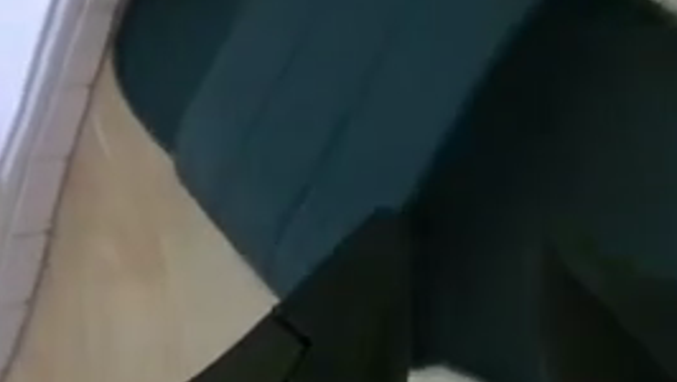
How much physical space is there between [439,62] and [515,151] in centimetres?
3.4

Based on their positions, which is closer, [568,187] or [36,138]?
[568,187]

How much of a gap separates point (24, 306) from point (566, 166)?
19.1 cm

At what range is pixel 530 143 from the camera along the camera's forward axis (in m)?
0.173

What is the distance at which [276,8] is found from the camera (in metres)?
0.175

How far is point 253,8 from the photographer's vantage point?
0.180 meters

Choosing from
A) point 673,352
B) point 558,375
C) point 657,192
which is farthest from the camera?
point 657,192

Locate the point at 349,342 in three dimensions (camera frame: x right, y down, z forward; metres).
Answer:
(0.001, 0.013, 0.071)

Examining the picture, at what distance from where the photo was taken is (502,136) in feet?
0.569

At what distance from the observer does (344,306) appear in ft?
0.257

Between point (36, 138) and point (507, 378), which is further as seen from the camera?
point (36, 138)

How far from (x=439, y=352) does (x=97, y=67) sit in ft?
0.485

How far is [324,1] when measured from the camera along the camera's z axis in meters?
0.167

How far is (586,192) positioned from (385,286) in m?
0.100

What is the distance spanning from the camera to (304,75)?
0.167 meters

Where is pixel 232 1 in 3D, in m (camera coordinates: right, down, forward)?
(-0.025, -0.046, 0.197)

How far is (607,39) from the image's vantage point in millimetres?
170

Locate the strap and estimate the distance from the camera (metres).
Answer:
(342, 26), 0.164 metres
